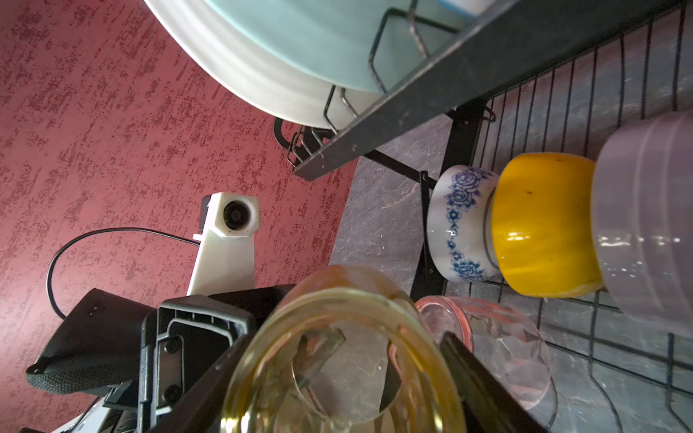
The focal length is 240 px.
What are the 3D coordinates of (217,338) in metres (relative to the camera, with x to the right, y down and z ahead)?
(-0.071, 0.068, 0.138)

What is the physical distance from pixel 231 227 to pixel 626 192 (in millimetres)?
234

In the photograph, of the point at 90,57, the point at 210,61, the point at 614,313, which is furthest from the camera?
the point at 90,57

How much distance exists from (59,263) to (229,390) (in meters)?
0.72

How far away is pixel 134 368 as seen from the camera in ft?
0.61

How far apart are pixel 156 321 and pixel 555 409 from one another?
304 mm

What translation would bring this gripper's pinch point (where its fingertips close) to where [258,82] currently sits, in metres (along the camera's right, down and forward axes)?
(-0.041, -0.111, 0.029)

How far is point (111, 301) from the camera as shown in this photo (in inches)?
7.51

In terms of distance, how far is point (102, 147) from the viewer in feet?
1.83

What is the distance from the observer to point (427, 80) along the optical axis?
0.07 meters

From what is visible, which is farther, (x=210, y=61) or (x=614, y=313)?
(x=614, y=313)

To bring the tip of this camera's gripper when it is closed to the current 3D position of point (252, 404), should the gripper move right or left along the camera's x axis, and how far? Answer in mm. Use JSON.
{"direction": "left", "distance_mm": 26}

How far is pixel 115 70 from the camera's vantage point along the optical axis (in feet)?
1.89

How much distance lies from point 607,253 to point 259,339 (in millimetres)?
168

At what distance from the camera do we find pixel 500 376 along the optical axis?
6.98 inches

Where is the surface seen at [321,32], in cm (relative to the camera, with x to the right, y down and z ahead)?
(-0.8, -6.1, 9.0)

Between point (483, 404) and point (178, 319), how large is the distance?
0.466ft

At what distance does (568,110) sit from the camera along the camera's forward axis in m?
0.27

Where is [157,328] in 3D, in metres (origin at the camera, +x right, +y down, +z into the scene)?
(-0.103, 0.062, 0.135)

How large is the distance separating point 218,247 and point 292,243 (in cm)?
54.9

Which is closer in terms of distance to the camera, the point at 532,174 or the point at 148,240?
the point at 532,174

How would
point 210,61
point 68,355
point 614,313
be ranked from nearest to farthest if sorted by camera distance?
point 210,61
point 68,355
point 614,313

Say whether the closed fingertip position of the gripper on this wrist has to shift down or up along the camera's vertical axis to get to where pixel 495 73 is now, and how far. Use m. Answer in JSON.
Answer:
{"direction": "up", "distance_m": 0.084}

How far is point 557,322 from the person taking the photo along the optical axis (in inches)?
8.61

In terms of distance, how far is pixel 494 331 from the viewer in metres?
0.19

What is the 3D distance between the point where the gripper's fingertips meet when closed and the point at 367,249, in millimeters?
462

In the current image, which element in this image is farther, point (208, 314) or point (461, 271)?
point (461, 271)
